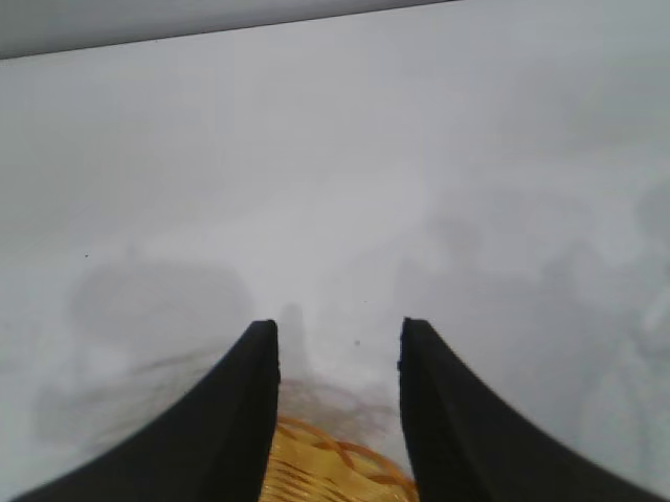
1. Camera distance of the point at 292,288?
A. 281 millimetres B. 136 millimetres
A
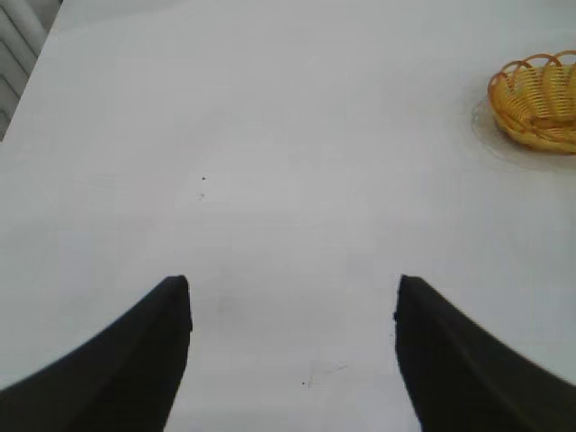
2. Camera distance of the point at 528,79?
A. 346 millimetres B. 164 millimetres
A
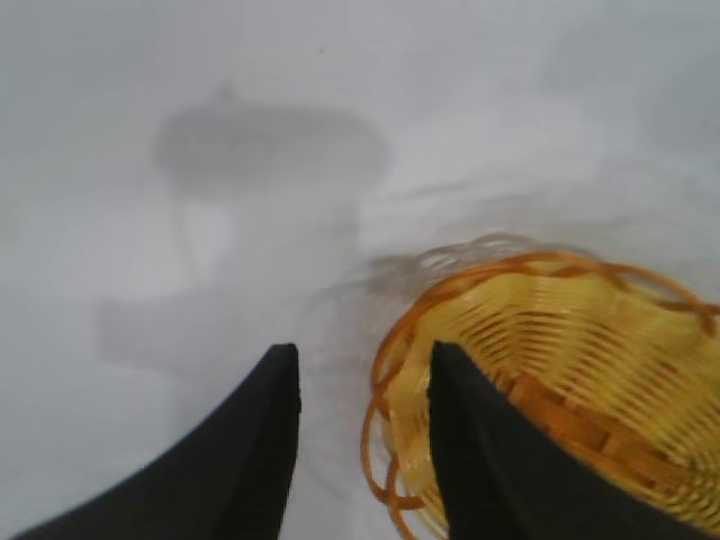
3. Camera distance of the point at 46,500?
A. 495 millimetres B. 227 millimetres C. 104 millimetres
B
